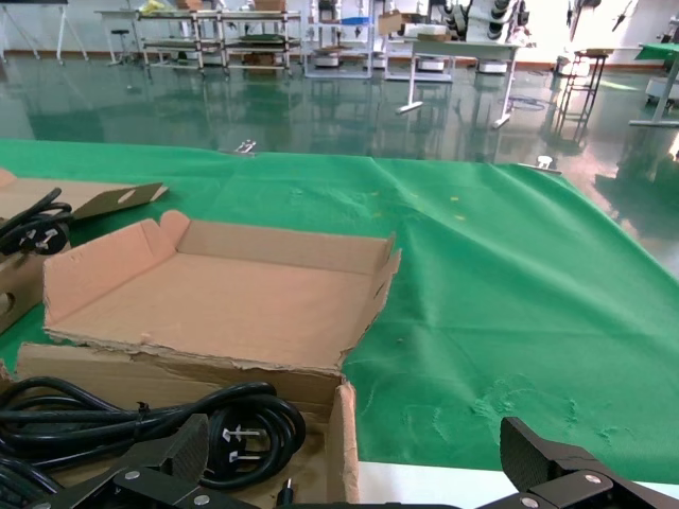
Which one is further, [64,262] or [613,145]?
[613,145]

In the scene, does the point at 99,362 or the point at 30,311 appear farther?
the point at 30,311

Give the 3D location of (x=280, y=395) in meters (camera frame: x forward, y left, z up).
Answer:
(0.271, 0.040, -0.090)

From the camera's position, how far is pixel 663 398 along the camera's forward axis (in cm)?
29.7

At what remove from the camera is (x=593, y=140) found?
2.845 meters

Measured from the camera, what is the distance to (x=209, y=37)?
477.0 cm

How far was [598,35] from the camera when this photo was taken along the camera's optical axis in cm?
395.8

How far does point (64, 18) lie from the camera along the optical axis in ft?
15.664

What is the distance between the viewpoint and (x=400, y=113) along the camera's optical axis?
3301 mm

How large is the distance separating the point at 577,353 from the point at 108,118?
3846mm

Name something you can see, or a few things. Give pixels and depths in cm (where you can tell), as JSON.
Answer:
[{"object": "cords", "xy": [160, 419]}, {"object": "wall", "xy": [345, 425], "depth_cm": 21.4}]

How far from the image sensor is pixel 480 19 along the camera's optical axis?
9.059 ft

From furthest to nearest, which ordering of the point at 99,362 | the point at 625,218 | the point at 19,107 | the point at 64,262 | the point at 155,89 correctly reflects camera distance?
the point at 155,89 > the point at 19,107 > the point at 625,218 > the point at 64,262 > the point at 99,362

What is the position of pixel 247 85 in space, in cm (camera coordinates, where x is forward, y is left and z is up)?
(414.2, 93.9, 171.5)

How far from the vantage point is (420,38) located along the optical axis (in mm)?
2773

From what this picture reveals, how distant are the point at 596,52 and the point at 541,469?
13.986 feet

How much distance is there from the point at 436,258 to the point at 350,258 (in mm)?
99

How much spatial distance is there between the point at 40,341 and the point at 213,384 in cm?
17.8
